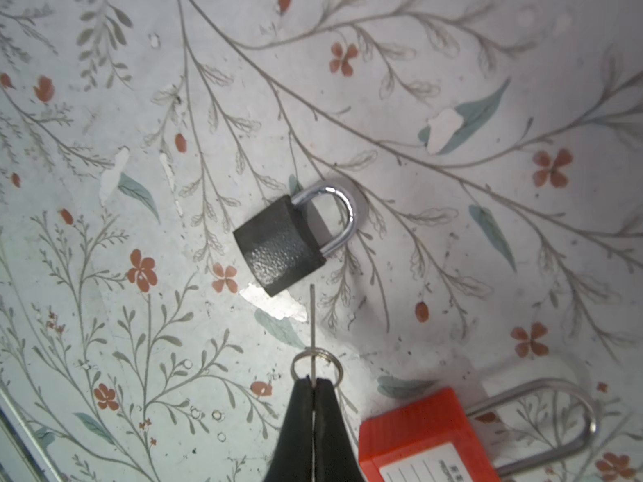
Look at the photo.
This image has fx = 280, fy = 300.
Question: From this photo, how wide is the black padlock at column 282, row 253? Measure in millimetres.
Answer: 31 mm.

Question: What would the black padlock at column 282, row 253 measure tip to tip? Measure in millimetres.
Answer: 51 mm.

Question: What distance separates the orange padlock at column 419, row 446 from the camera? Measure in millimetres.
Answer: 105 mm.

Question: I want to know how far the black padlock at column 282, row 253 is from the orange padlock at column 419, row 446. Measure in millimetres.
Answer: 87 mm.

